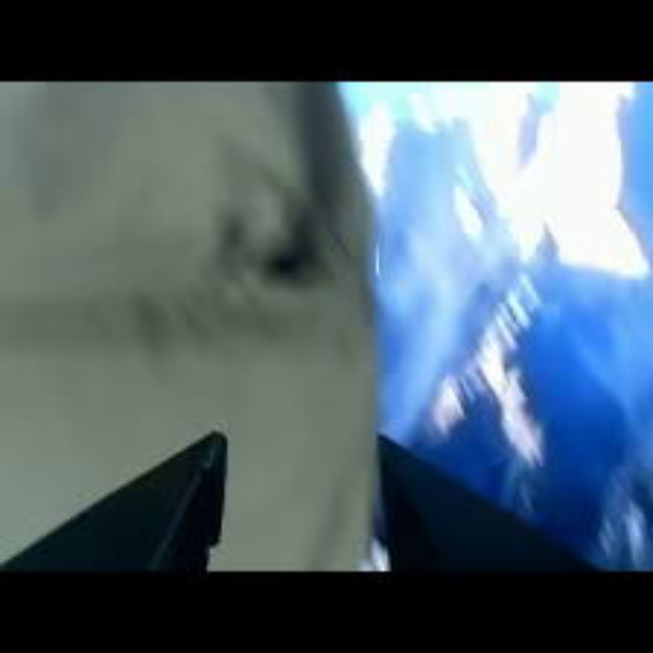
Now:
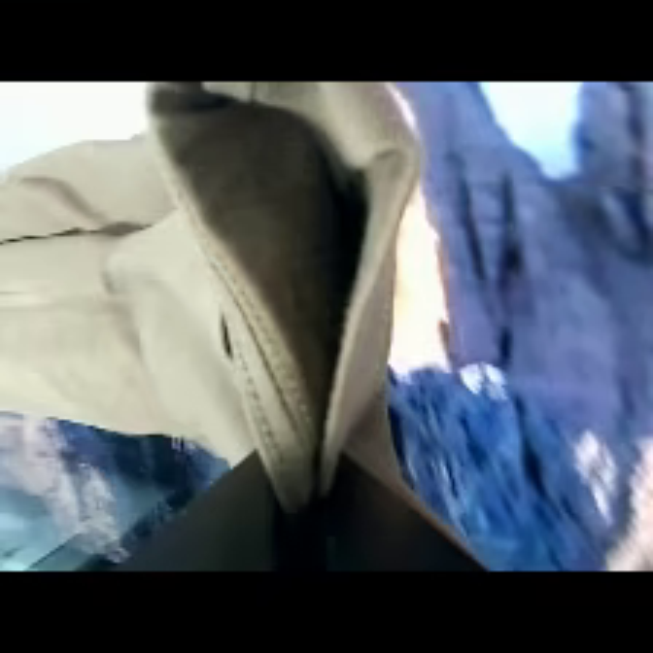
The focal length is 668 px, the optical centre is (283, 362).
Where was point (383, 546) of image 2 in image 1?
on the gripper
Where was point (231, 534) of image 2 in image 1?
on the gripper
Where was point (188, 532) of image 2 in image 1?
on the gripper
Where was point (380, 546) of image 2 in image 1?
on the gripper
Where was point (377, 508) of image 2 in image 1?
on the gripper
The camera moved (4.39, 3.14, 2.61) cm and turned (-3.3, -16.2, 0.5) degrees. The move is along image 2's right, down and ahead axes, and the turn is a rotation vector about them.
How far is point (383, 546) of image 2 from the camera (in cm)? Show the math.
Match in image 1: it moves with the camera, so can't triangulate
Depth by eye ≈ 10.3 cm
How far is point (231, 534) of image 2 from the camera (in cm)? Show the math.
Match in image 1: it moves with the camera, so can't triangulate
Depth by eye ≈ 10.9 cm
